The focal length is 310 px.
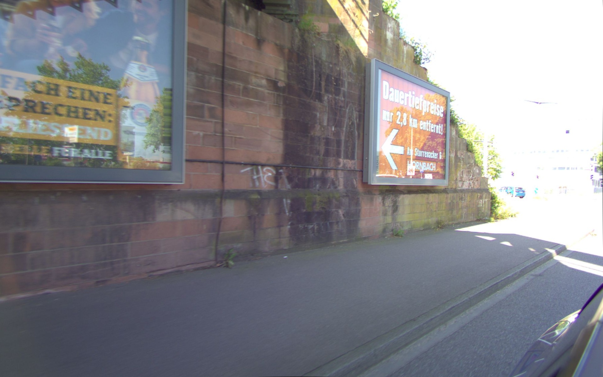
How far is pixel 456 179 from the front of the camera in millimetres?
10181

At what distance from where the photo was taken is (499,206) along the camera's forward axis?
13.0 metres

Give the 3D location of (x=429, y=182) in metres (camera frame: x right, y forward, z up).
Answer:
(23.51, 55.33, 0.40)

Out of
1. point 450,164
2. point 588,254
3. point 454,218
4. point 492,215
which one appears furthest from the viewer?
point 492,215

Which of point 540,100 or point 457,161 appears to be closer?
point 457,161

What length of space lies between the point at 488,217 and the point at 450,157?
438 cm

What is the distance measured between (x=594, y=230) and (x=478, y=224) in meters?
3.76

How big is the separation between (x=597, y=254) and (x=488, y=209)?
5140mm

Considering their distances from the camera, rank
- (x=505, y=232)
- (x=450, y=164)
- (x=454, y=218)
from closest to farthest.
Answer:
1. (x=505, y=232)
2. (x=450, y=164)
3. (x=454, y=218)

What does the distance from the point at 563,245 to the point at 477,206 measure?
14.2 feet

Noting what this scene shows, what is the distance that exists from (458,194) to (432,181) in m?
48.1

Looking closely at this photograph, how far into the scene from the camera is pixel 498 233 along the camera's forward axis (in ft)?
29.4

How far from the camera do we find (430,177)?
55.2 metres

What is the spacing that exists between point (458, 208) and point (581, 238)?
10.6ft

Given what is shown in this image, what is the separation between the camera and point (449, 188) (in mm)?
10557

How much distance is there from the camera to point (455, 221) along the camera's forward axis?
10617 millimetres

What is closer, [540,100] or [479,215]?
[479,215]

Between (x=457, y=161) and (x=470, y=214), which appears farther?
(x=470, y=214)

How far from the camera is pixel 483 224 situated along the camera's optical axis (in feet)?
35.0

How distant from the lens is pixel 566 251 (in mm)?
7282

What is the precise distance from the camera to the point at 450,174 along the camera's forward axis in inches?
411

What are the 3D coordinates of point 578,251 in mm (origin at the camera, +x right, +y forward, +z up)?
(6496, 7213, -1485)

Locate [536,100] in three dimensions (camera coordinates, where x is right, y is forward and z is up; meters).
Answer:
(25.04, 32.60, 8.47)
